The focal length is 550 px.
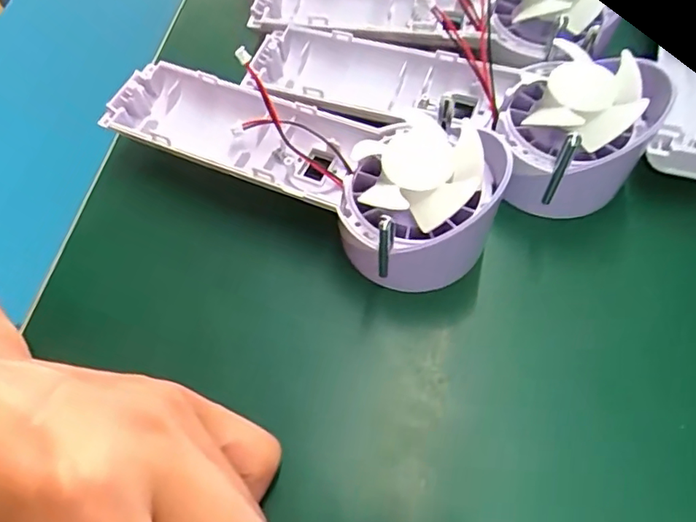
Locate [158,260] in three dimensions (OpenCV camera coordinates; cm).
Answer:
(-9.4, 0.0, 27.5)

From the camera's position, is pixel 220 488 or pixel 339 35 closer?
pixel 220 488

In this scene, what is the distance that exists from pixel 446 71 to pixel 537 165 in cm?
6.6

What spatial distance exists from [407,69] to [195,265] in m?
0.138

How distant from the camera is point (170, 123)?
0.833ft

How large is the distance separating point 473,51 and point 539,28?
3.2 centimetres

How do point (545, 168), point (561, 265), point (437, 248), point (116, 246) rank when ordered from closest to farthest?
1. point (437, 248)
2. point (545, 168)
3. point (561, 265)
4. point (116, 246)

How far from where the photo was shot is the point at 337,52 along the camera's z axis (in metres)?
0.270

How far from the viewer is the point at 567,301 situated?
9.95 inches

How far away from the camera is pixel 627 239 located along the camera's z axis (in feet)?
0.808

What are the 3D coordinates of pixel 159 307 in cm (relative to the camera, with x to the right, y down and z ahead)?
(-9.6, 2.4, 28.2)

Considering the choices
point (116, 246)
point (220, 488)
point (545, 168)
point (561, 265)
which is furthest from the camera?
point (116, 246)

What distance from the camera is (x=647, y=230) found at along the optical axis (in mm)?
245

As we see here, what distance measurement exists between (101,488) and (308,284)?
0.145 meters

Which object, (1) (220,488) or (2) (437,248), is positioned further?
(2) (437,248)

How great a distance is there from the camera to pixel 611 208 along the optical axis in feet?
0.800

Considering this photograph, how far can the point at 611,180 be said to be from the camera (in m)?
0.224

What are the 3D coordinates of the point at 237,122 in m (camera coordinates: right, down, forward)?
(-0.048, -0.060, 0.238)

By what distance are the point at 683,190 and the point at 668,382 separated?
8.6cm

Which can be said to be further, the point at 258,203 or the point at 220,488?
the point at 258,203

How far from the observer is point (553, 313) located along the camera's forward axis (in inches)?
10.03

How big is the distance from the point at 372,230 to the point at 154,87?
132 millimetres

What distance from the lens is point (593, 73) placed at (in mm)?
222
